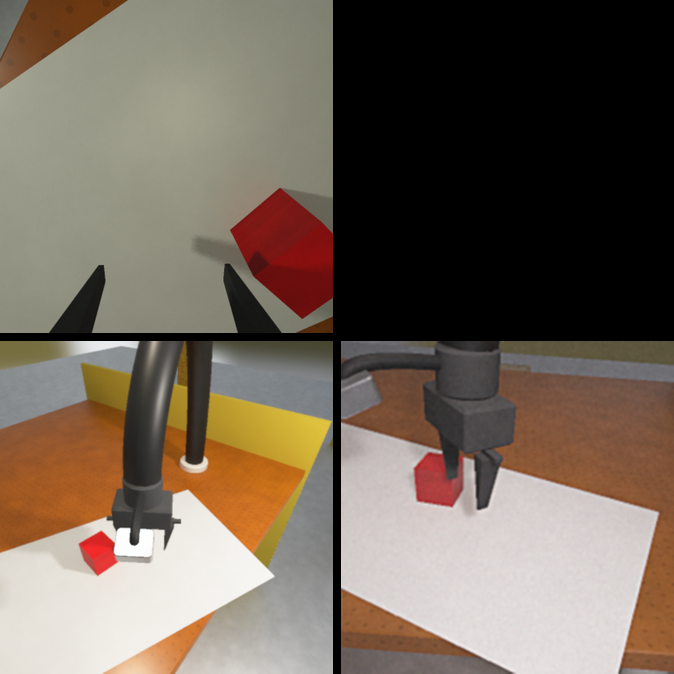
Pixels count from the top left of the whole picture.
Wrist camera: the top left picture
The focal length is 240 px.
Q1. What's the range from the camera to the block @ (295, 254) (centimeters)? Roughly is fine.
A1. Roughly 16 cm.

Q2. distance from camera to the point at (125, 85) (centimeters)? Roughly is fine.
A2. 17 cm, roughly.

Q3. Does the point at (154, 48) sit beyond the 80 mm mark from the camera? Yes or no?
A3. Yes

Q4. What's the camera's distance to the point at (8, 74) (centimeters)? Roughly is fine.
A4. It's 17 cm away.

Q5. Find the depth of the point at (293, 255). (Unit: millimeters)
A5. It's about 157 mm away.

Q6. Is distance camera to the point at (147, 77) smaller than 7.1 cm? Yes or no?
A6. No

